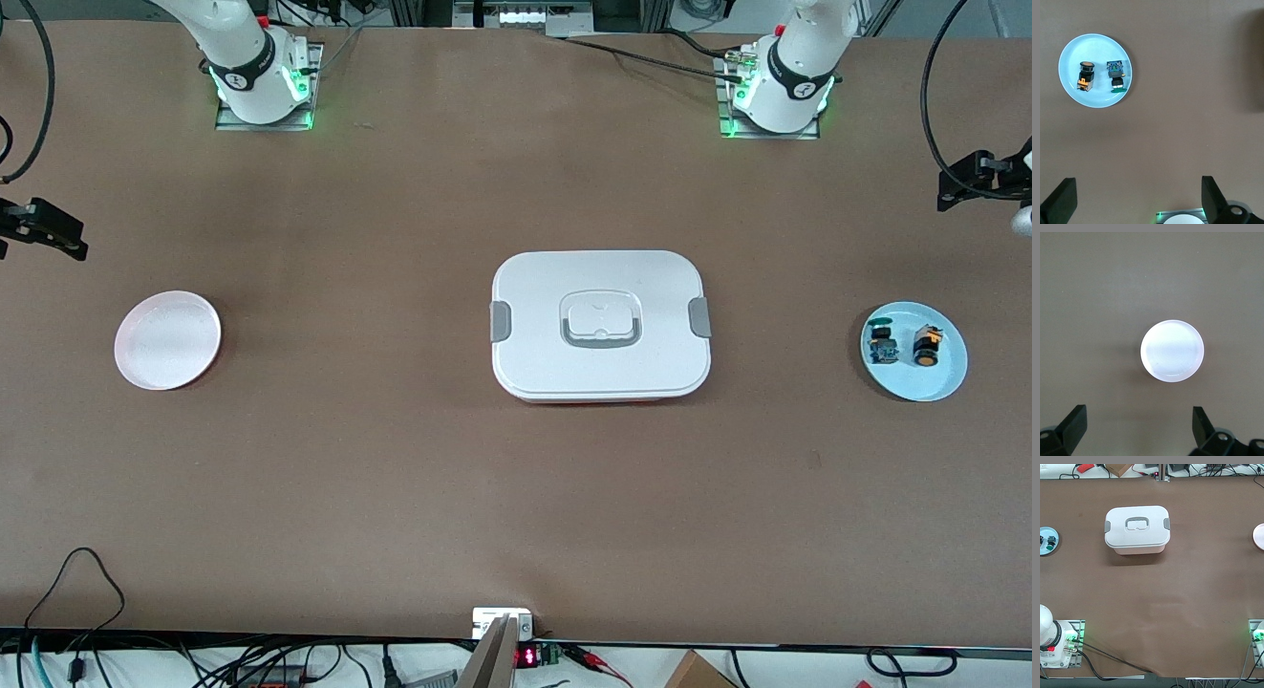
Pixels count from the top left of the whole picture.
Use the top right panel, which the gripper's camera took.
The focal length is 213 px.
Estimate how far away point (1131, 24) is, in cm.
51.0
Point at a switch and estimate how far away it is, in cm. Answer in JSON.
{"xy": [1085, 75], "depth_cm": 51.1}
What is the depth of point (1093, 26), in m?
0.515
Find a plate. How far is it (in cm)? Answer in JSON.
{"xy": [1094, 54], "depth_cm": 53.1}
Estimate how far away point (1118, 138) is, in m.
0.592
